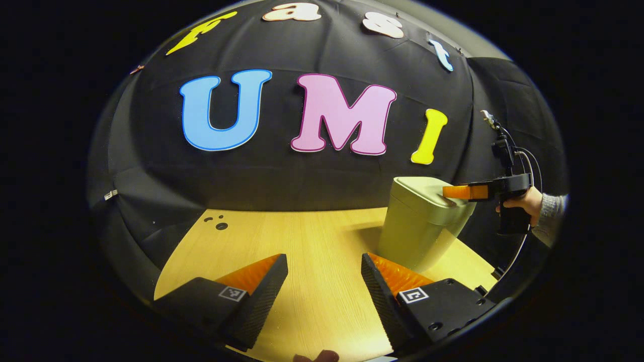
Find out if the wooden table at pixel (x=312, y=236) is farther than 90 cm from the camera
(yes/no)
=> no
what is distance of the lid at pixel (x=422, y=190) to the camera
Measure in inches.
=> 12.4
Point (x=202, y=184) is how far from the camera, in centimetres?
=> 51.4
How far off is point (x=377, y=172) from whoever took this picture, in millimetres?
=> 617
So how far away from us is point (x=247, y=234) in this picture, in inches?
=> 20.9
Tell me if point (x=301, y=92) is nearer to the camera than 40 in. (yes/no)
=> yes
